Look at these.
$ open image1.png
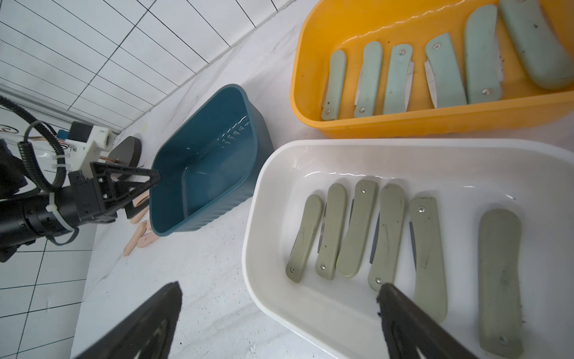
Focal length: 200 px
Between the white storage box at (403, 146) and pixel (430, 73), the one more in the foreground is the white storage box at (403, 146).
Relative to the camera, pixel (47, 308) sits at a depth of 55 cm.
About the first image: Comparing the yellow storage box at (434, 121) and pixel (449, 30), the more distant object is pixel (449, 30).
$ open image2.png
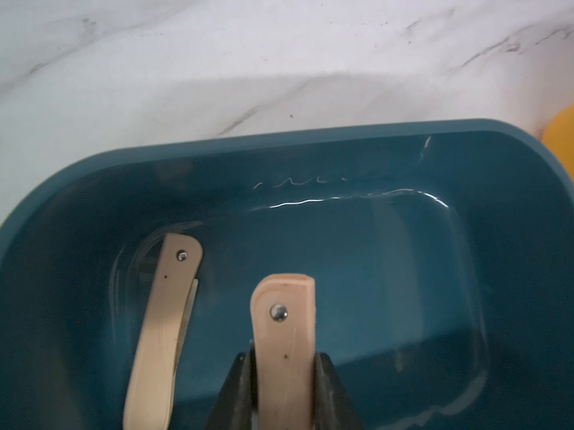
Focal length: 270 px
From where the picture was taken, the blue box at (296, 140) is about 11 cm away.
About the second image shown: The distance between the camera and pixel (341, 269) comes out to 17 cm.
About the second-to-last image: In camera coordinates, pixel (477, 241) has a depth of 17 cm.
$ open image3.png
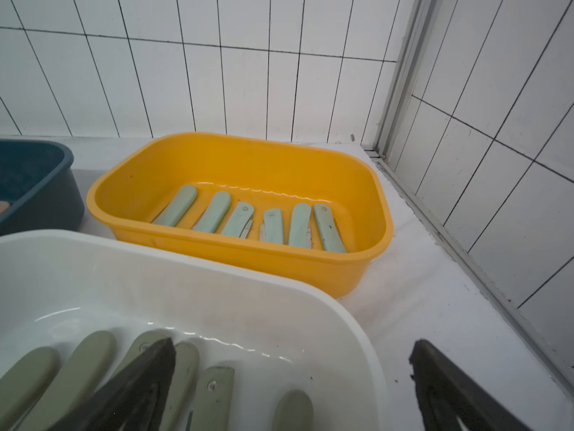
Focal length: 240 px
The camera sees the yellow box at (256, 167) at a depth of 30 cm.
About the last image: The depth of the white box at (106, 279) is 17 cm.
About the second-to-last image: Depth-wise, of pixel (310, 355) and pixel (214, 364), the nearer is pixel (310, 355).
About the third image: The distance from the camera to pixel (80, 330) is 17 cm.
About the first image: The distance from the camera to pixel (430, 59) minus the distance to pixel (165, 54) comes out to -28 cm.
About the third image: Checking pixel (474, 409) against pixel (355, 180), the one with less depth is pixel (474, 409).
